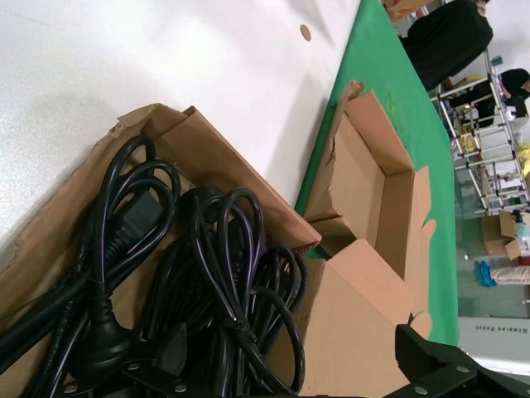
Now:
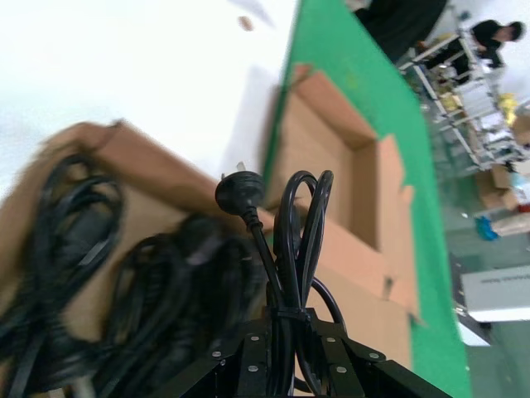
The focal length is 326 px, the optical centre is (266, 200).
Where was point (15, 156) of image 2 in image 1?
[79, 126]
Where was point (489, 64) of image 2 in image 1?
[512, 111]
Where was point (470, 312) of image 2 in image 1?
hidden
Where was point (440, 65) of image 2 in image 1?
[465, 105]
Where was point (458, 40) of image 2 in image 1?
[487, 83]
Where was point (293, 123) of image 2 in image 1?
[336, 138]
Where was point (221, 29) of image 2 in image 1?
[282, 33]
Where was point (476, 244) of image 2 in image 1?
[473, 288]
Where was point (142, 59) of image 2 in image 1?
[209, 49]
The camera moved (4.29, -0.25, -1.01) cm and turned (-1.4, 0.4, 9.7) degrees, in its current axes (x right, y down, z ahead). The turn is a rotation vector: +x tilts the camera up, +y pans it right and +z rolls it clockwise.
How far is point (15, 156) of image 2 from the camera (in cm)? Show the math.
Same point in image 1: (79, 126)
Lens distortion: small
With the camera's turn undone = (79, 126) rotated by (1.4, -0.4, -9.7) degrees = (65, 150)
Disparity in x = 65 - 15 = 50 px
Pixels from centre = 65 - 266 = -201 px
Depth = (focal length * move right - pixels from centre * move ahead) / disparity = (326 * 4.29 - (-201) * (-1.01)) / 50 = (1398.54 - 203.01) / 50 = 1195.53 / 50 = 23.9 cm
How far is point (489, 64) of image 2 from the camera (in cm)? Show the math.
Same point in image 1: (512, 111)
Lens distortion: small
With the camera's turn undone = (512, 111) rotated by (1.4, -0.4, -9.7) degrees = (491, 63)
Disparity in x = 491 - 489 = 2 px, too small to triangulate
Depth by eye ~ 413.4 cm
